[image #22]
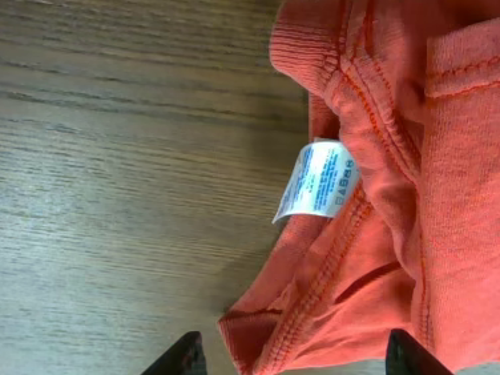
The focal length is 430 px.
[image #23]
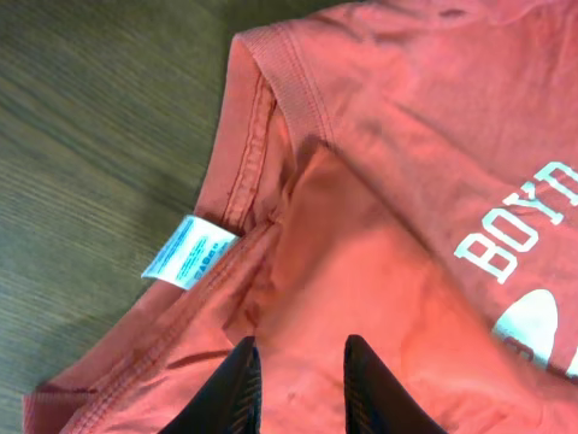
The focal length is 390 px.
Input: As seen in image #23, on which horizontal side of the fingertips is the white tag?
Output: left
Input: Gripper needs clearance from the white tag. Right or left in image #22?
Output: left
